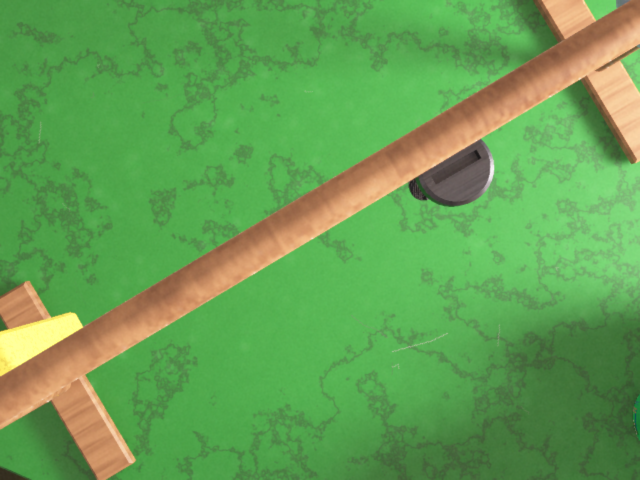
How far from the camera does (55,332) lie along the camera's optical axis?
0.428 m

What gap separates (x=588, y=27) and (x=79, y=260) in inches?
17.57

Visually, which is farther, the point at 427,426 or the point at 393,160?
the point at 427,426

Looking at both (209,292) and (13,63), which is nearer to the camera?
(209,292)

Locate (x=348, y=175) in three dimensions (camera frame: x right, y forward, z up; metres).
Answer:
(0.010, 0.273, 0.022)

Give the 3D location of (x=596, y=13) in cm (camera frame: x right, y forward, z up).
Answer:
(21.3, 61.3, 17.5)

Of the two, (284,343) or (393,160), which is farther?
(284,343)

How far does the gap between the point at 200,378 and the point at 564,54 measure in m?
0.419

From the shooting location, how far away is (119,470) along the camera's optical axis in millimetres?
601

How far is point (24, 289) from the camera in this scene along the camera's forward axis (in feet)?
1.969

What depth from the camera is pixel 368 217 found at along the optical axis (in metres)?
0.612

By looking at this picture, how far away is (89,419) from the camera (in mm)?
600

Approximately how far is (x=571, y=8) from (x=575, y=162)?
0.381ft

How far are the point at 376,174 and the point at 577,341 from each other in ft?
1.305

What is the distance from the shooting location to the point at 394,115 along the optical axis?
0.613 meters

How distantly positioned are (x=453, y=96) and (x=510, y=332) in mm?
187

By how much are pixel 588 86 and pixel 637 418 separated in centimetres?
25.3

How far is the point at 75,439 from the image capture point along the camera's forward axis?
0.600 meters

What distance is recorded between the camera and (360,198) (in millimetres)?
272

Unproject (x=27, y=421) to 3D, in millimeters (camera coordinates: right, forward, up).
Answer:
(-225, 612, -140)

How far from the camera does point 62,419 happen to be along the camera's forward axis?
600 millimetres
